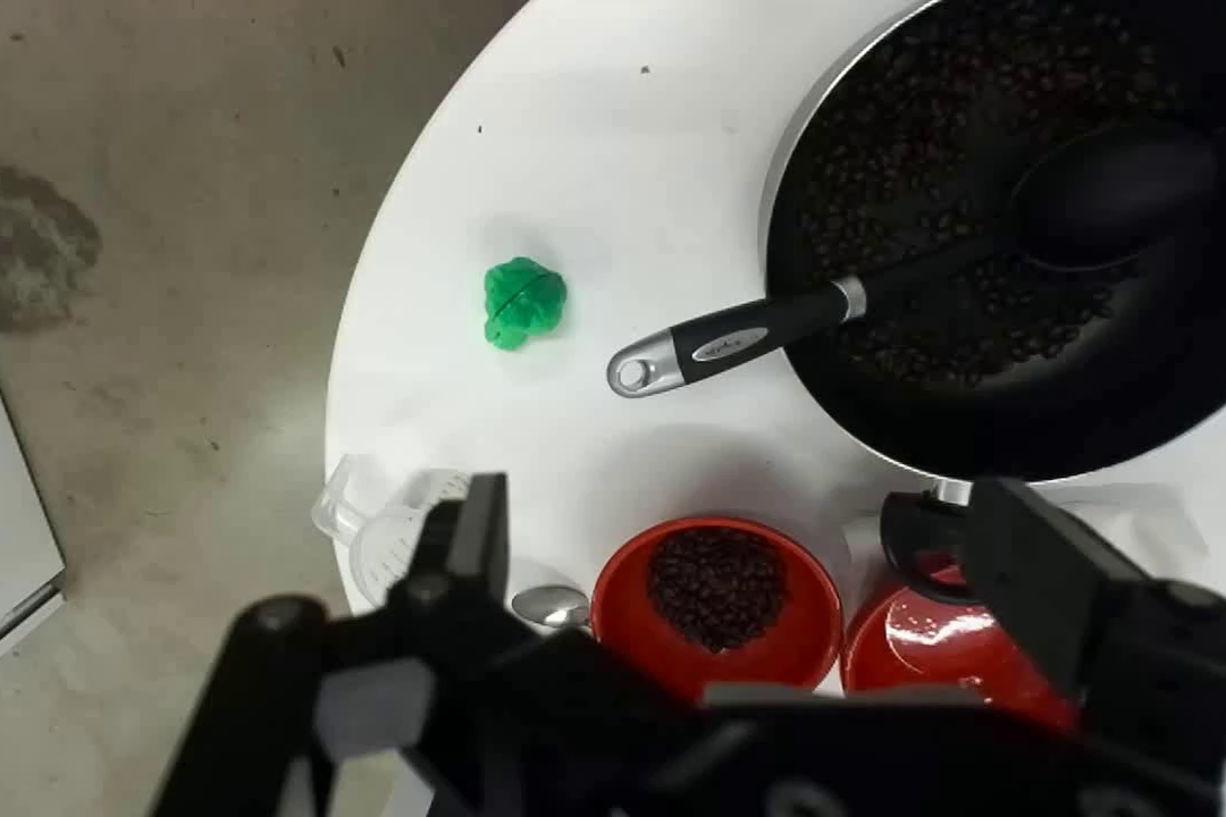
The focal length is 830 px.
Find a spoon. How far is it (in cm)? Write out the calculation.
Position in the image: (1113, 191)
Opposite edges: (681, 386), (1214, 150)
Size in the image = sqrt((1214 - 681)^2 + (386 - 150)^2) = 583 px
Actual size: about 30.2 cm
Distance = focal length * actual size / size in the image = 830 * 30.2 / 583 = 43.0 cm
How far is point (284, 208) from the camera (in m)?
1.38
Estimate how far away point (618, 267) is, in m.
0.54
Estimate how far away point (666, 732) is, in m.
0.08
